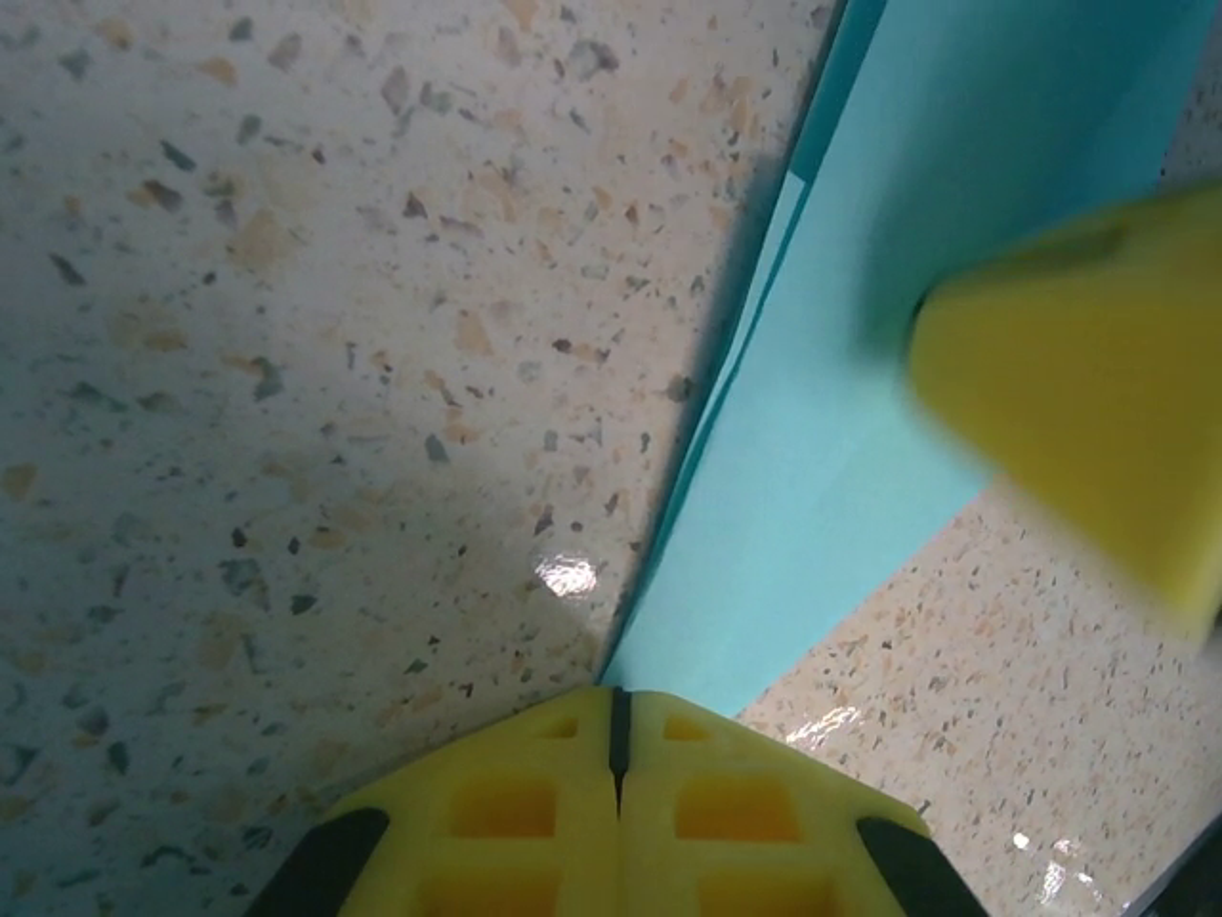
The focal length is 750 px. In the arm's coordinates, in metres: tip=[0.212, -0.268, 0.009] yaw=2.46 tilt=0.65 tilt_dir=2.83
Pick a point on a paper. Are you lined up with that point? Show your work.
Paper: pixel (841, 421)
Spot straight below the gripper: (609, 720)
Gap right in the image: about 0.039 m
Gap up in the image: about 0.034 m
Image right, in the arm's axes = (cos(yaw), sin(yaw)) = (cos(2.46), sin(2.46)) = (-0.777, 0.630)
Image up, in the arm's axes = (-sin(yaw), cos(yaw)) = (-0.630, -0.777)
Move = gap right * image right + gap up * image up = 0.039 * (-0.777, 0.630) + 0.034 * (-0.630, -0.777) = (-0.052, -0.002) m
Target = tip + move = (0.212, -0.268) + (-0.052, -0.002) = (0.160, -0.270) m
Length of the move = sqrt((-0.052)^2 + (-0.002)^2) = 0.052 m
Lined up (within 0.02 m)? 0.052 >= 0.02, so no
